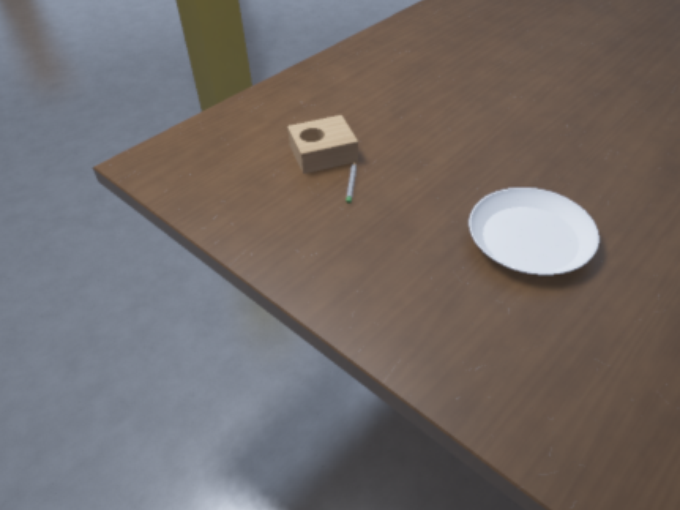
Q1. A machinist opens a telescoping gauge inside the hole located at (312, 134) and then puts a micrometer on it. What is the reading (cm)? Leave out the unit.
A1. 4

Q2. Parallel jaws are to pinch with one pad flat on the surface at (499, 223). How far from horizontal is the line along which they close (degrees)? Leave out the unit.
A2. 89

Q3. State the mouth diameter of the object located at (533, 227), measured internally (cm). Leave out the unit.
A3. 15

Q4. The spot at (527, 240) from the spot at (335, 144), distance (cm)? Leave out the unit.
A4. 30

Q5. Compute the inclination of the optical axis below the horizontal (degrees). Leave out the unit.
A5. 45

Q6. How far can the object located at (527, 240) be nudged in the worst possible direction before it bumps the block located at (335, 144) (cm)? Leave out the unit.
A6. 19

